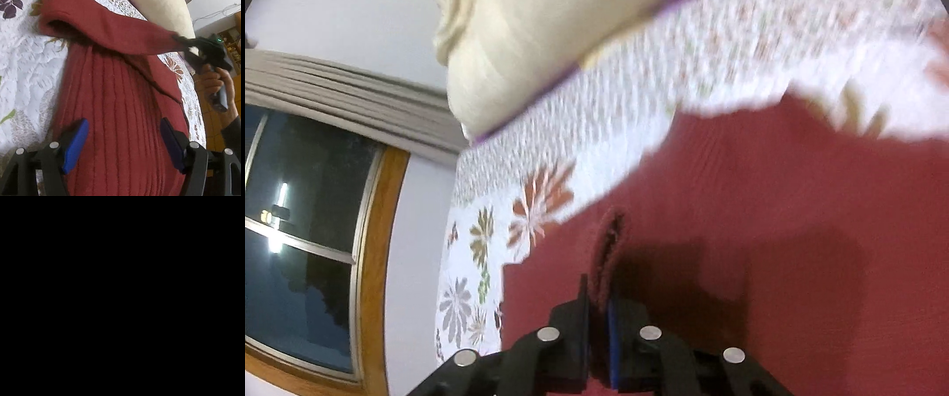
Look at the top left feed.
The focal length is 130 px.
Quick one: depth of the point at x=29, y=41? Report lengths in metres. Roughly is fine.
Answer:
Approximately 0.10 m.
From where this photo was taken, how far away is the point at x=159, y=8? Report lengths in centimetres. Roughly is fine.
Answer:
Depth: 52 cm.
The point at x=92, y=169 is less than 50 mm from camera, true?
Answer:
nope
